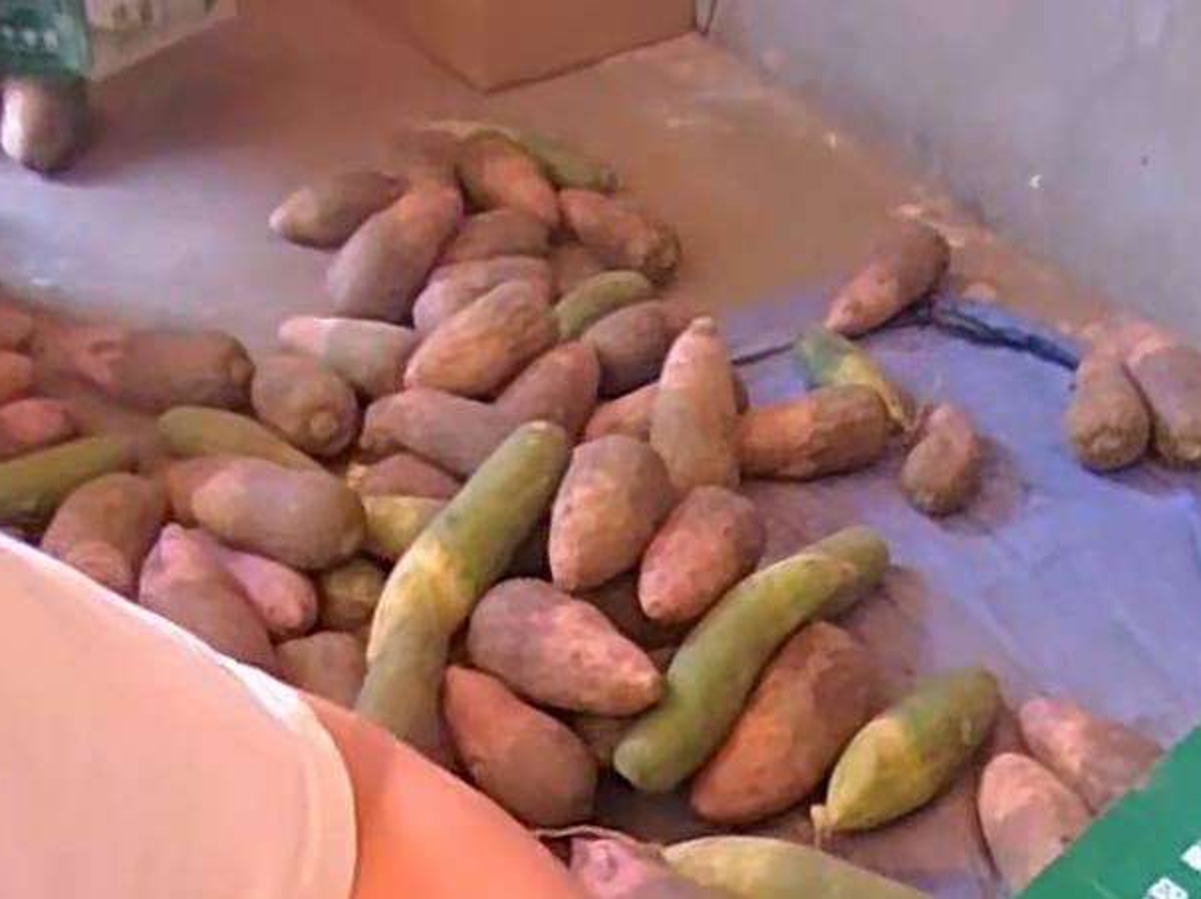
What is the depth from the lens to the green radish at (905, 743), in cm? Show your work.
Edge pixels: (814, 840), (994, 675)
Physical span across the view ≈ 17.3 cm
Span in the image = √((994 − 814)² + (840 − 675)²) = 244 px
Focal length ≈ 1380 px
Depth = focal length × physical span ÷ span in the image = 1380 × 17.3 ÷ 244 = 97.8 cm
